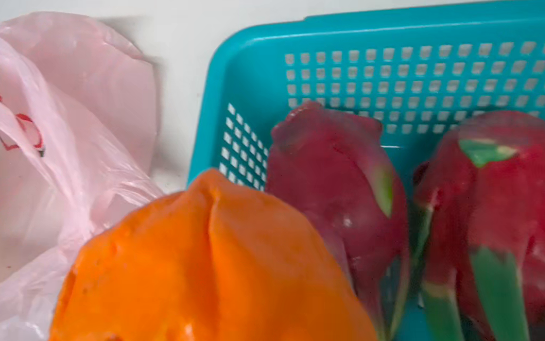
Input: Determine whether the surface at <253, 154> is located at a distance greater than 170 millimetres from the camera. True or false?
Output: True
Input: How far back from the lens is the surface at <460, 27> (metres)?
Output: Approximately 0.228 metres
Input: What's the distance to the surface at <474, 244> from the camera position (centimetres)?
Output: Approximately 20.9 centimetres
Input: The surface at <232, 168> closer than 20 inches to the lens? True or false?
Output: True
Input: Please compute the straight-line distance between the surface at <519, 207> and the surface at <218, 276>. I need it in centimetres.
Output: Approximately 19.0 centimetres
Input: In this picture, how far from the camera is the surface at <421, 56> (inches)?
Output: Approximately 9.6 inches
